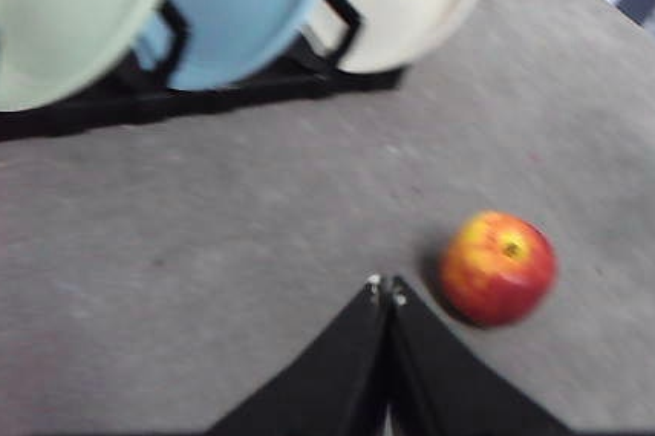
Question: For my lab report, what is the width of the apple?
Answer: ~7.0 cm

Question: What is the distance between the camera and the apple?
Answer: ~44.5 cm

